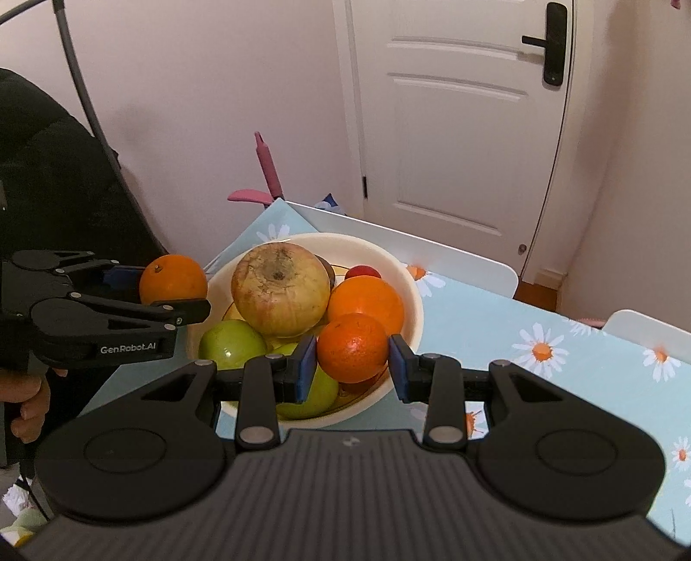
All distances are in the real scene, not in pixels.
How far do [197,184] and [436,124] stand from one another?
821 millimetres

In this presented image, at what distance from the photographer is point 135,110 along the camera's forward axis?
520 mm

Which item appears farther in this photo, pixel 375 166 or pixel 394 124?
pixel 375 166

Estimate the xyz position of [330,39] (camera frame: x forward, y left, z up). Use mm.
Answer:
(952, 72, 831)

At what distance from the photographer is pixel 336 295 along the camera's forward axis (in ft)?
0.795

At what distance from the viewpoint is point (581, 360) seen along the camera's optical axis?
0.224 meters

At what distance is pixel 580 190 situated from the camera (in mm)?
887

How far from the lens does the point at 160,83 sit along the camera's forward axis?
542 millimetres

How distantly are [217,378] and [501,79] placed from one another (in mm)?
1094

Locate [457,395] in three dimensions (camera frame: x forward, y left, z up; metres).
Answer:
(0.073, -0.027, -0.032)

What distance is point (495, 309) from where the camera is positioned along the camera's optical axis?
0.278 metres

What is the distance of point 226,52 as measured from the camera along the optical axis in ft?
2.141

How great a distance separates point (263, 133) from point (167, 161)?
0.336m

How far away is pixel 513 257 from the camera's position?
1.238m

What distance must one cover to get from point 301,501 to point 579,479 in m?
0.049

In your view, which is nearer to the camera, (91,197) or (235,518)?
(235,518)

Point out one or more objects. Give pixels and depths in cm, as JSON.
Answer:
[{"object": "smaller mandarin", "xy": [351, 347], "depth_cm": 12.9}, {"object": "cream fruit bowl", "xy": [410, 302], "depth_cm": 25.7}]

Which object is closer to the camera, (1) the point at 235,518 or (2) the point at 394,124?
(1) the point at 235,518
